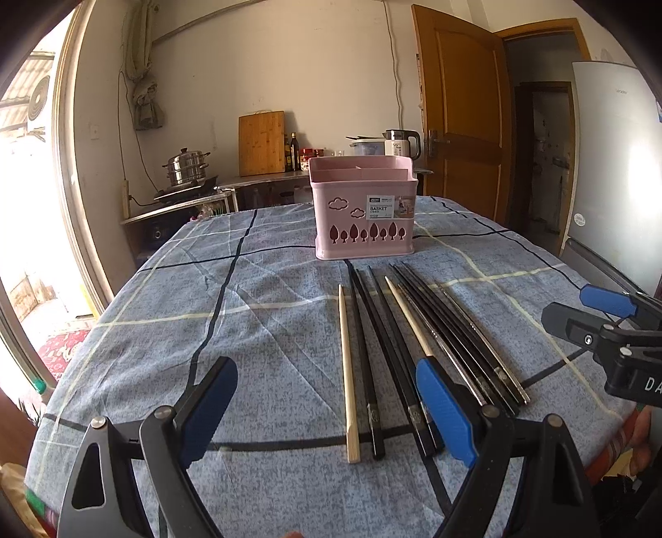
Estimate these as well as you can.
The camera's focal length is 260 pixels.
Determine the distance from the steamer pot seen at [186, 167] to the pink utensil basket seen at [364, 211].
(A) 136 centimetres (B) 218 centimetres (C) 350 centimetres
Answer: A
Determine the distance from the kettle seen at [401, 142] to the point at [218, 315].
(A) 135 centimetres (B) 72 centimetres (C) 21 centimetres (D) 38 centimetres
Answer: A
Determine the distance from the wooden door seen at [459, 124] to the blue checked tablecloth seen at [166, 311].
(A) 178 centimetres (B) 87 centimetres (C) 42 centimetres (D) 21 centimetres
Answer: A
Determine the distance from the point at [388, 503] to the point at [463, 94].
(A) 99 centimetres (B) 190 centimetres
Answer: B
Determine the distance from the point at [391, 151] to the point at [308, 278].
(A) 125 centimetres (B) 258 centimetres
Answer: A
